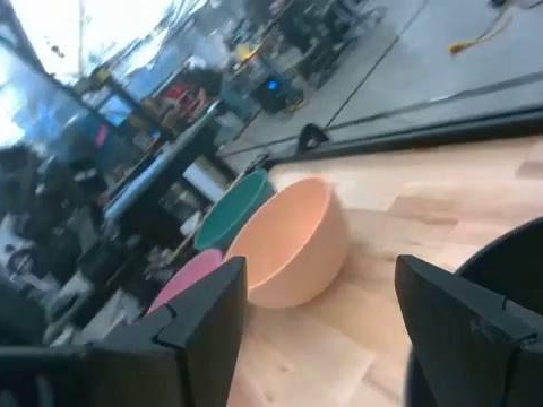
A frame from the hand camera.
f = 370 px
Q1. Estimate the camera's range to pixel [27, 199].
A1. Approximately 0.49 meters

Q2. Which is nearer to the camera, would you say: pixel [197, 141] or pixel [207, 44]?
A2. Pixel [197, 141]

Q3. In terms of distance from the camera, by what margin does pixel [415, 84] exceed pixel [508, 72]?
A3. Approximately 0.68 meters

